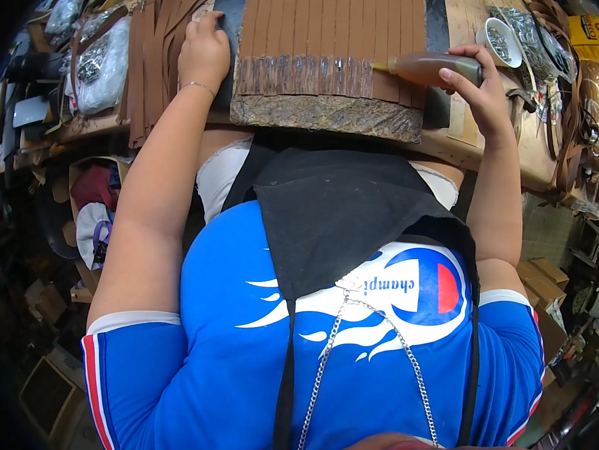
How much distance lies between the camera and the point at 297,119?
0.303m

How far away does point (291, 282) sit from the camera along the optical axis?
14.9 centimetres

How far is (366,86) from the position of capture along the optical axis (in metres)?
0.276

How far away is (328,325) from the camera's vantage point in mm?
143

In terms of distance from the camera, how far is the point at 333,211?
0.181 meters

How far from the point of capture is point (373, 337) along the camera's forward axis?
0.143m

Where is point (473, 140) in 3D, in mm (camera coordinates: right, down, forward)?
(315, -155, 309)

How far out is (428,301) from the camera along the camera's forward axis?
15.2 centimetres

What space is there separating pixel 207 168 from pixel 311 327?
33.0 centimetres

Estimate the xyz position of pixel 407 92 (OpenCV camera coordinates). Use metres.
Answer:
(0.155, -0.196, 0.270)

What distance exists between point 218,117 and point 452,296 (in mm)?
413

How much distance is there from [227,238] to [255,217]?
0.093 ft

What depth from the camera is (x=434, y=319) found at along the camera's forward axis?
0.144m

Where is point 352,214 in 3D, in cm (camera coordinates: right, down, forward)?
(4.2, -0.8, 18.0)

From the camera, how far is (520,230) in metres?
0.216

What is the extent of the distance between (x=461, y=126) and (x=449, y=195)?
0.150 m

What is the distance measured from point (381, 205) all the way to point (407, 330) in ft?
0.346
